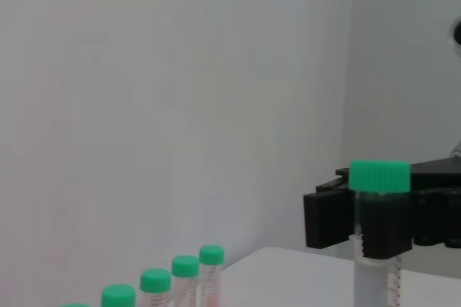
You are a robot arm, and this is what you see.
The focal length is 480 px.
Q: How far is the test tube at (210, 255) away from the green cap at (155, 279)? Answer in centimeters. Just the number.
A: 8.0
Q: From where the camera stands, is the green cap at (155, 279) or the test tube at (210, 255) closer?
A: green cap
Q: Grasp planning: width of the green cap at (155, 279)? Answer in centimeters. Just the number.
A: 2.2
